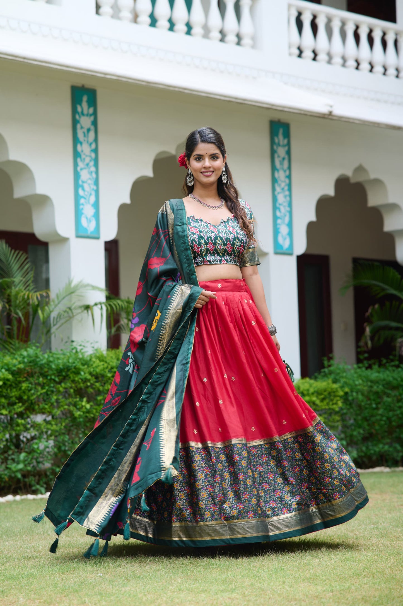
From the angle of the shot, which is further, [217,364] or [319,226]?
[319,226]

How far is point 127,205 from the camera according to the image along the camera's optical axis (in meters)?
8.66

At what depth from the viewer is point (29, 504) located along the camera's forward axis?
507 centimetres

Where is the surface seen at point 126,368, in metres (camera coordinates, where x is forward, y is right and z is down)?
(3.40, -0.33, 0.29)

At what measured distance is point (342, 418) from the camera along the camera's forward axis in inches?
275

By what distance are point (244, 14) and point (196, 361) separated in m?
4.60

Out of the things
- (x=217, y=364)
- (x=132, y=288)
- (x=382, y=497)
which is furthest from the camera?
(x=132, y=288)

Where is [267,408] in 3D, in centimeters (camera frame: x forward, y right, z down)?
(338, 29, 46)

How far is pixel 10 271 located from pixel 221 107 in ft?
8.19

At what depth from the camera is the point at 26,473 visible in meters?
5.66

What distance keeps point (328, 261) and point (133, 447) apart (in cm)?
745

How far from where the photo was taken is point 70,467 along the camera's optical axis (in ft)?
10.5

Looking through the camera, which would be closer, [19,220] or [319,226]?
[19,220]

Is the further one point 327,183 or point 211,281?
point 327,183

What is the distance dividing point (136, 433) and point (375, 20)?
601 cm

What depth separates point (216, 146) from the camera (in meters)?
3.54

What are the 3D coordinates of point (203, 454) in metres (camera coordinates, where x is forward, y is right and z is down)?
(3.21, 0.01, 0.63)

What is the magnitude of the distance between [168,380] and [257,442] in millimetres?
471

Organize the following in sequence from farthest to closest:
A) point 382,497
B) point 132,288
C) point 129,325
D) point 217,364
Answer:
point 132,288 > point 129,325 > point 382,497 > point 217,364

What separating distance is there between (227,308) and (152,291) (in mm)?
343

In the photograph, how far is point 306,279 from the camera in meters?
10.1

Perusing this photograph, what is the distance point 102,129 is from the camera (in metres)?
6.39

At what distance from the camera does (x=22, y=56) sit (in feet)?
17.6
